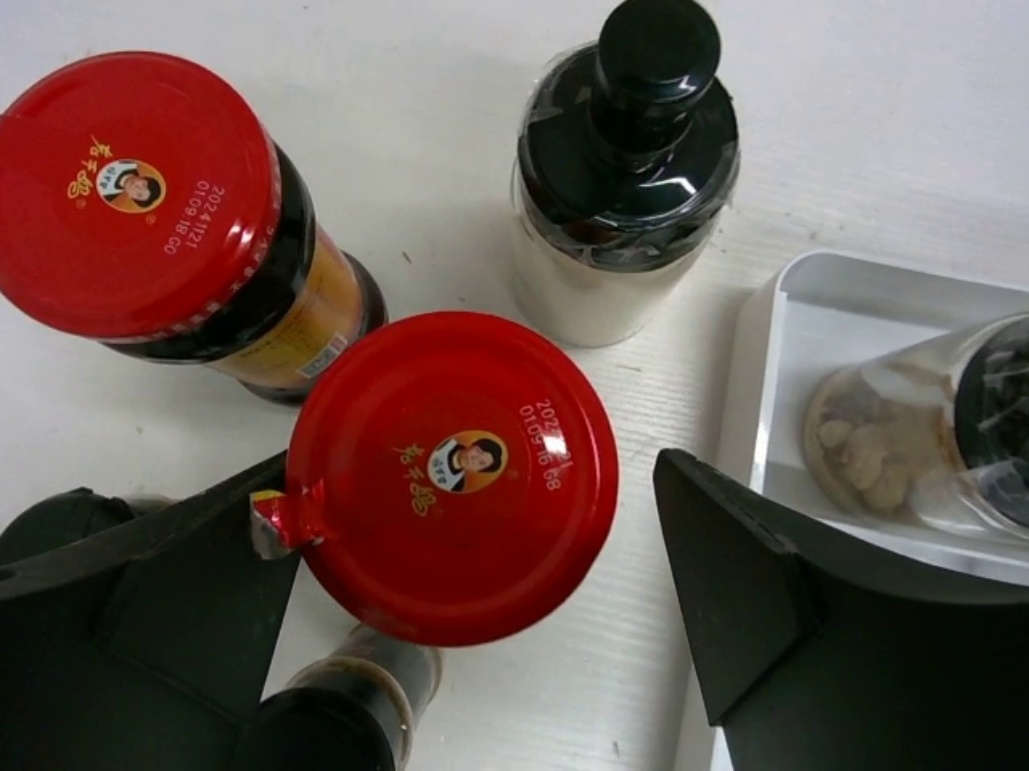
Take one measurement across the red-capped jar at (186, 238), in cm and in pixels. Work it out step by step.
True size ≈ 6.3 cm
Endpoints: (149, 359), (232, 90)
Apparent size = √((232 − 149)² + (359 − 90)²) = 282 px
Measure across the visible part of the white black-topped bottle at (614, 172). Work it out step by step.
True size ≈ 5.7 cm
Endpoints: (515, 172), (737, 172)
Apparent size = 737 − 515 = 222 px
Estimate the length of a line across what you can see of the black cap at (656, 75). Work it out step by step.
True size ≈ 2.4 cm
Endpoints: (595, 70), (713, 81)
Apparent size = √((713 − 595)² + (81 − 70)²) = 119 px
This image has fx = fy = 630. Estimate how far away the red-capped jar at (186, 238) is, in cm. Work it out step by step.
Distance from the camera = focal length × true size ÷ apparent size = 630 × 6.3 ÷ 282 = 14.1 cm
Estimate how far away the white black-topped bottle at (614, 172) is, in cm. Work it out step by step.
Distance from the camera = focal length × true size ÷ apparent size = 630 × 5.7 ÷ 222 = 16.2 cm
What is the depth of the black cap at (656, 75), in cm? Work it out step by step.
Distance from the camera = focal length × true size ÷ apparent size = 630 × 2.4 ÷ 119 = 12.7 cm
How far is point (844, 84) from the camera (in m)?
0.28
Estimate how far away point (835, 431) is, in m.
0.23
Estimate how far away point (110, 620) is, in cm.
7.4
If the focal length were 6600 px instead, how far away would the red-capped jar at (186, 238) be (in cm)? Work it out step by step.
Distance from the camera = focal length × true size ÷ apparent size = 6600 × 6.3 ÷ 282 = 147.4 cm
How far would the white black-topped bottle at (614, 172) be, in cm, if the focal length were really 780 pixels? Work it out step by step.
Distance from the camera = focal length × true size ÷ apparent size = 780 × 5.7 ÷ 222 = 20.0 cm
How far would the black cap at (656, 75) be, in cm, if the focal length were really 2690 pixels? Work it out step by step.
Distance from the camera = focal length × true size ÷ apparent size = 2690 × 2.4 ÷ 119 = 54.3 cm
